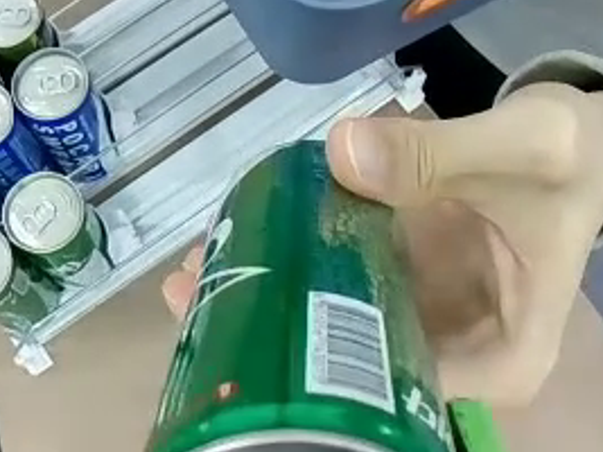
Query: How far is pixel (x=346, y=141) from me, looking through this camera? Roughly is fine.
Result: around 217 mm
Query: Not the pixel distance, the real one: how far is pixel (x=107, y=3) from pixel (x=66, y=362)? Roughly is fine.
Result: around 309 mm
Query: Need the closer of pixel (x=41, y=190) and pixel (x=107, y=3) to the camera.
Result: pixel (x=41, y=190)
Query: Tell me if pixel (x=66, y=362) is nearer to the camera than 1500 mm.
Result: yes
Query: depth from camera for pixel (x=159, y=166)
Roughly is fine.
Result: around 635 mm
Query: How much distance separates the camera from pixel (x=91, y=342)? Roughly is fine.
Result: around 600 mm
